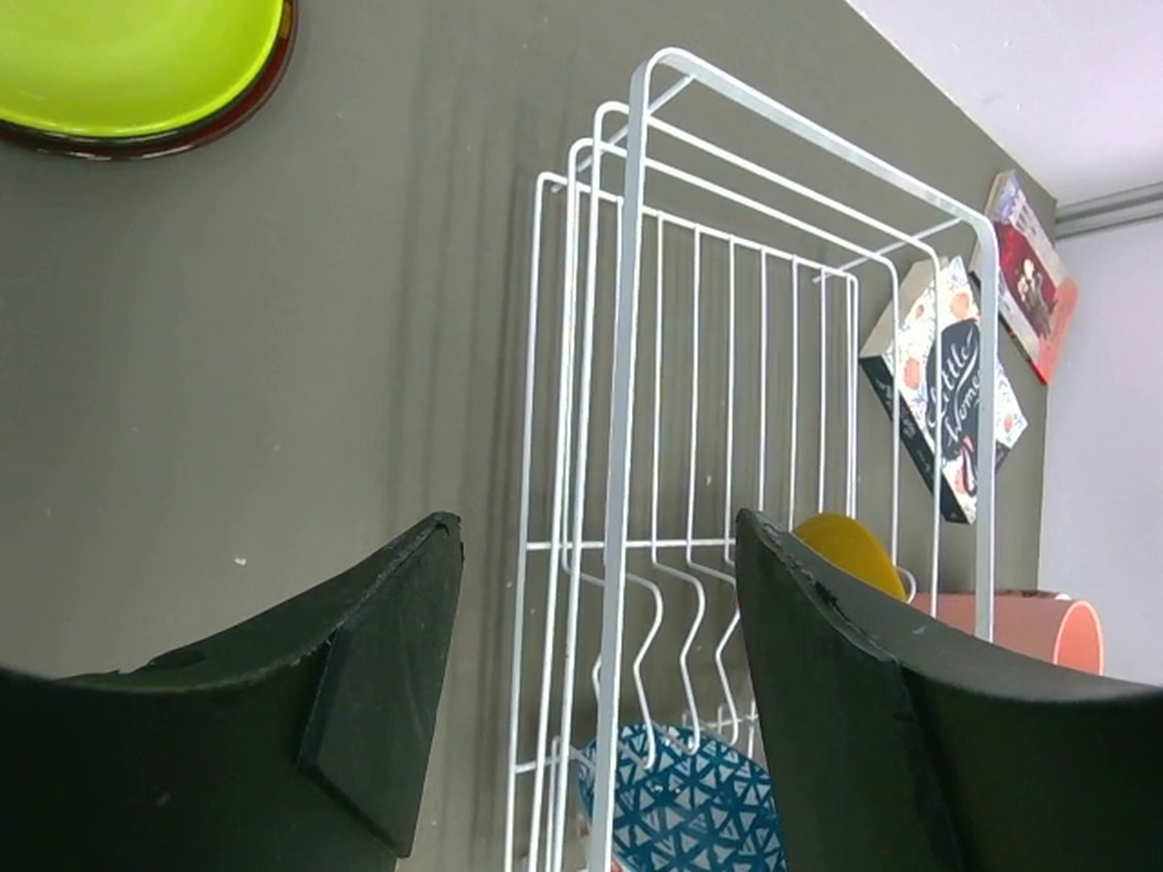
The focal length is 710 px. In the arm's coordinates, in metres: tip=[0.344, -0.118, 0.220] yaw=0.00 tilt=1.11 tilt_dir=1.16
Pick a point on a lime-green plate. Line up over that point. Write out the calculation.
Lime-green plate: at (91, 68)
Going straight down, the gripper lands at: (314, 515)
Offset right in the picture: about -0.090 m
Offset up in the picture: about 0.158 m
Picture right, in the arm's axes = (cos(yaw), sin(yaw)) = (cos(0.00), sin(0.00)) = (1.000, 0.000)
Picture up, in the arm's axes = (-sin(yaw), cos(yaw)) = (0.000, 1.000)
Move = offset right * picture right + offset up * picture up = -0.090 * (1.000, 0.000) + 0.158 * (0.000, 1.000) = (-0.090, 0.158) m
Goal = tip + move = (0.344, -0.118) + (-0.090, 0.158) = (0.254, 0.040) m
Length of the move = sqrt((-0.090)^2 + 0.158^2) = 0.182 m
Already lined up (within 0.02 m)? 0.182 >= 0.02, so no
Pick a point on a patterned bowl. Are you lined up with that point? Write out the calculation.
Patterned bowl: at (696, 809)
Going straight down, the gripper lands at: (314, 515)
Offset right in the picture: about 0.150 m
Offset up in the picture: about -0.135 m
Picture right, in the arm's axes = (cos(yaw), sin(yaw)) = (cos(0.00), sin(0.00)) = (1.000, 0.000)
Picture up, in the arm's axes = (-sin(yaw), cos(yaw)) = (0.000, 1.000)
Move = offset right * picture right + offset up * picture up = 0.150 * (1.000, 0.000) + (-0.135) * (0.000, 1.000) = (0.150, -0.135) m
Goal = tip + move = (0.344, -0.118) + (0.150, -0.135) = (0.494, -0.253) m
Length of the move = sqrt(0.150^2 + (-0.135)^2) = 0.202 m
Lined up (within 0.02 m)? 0.202 >= 0.02, so no
